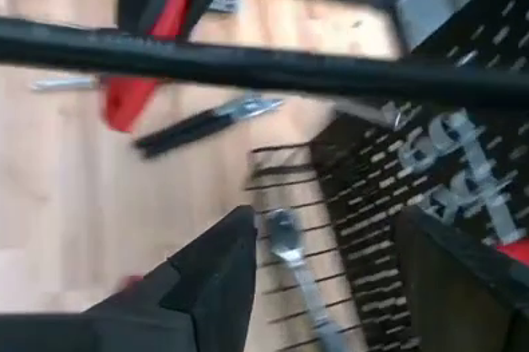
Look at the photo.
Query: Is the fingertip distance to the silver ratchet at (299, 262) shorter than 200 mm? Yes or no?
Result: No.
